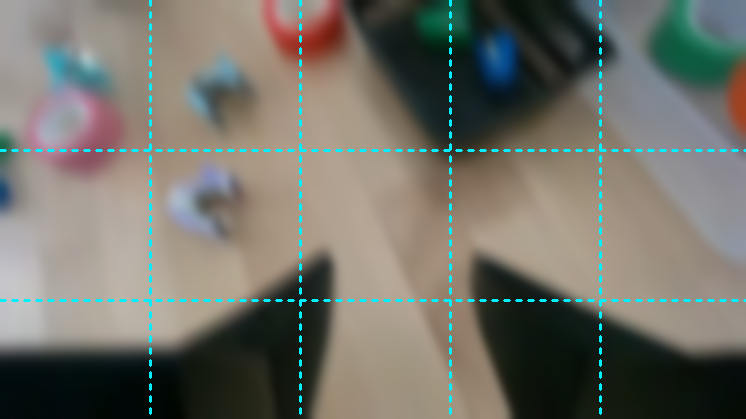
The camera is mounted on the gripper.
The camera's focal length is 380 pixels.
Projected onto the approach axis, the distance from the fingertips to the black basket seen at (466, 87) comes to 0.189 meters.
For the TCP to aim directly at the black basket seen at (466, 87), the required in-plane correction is 0.057 meters to the right and 0.041 meters up.
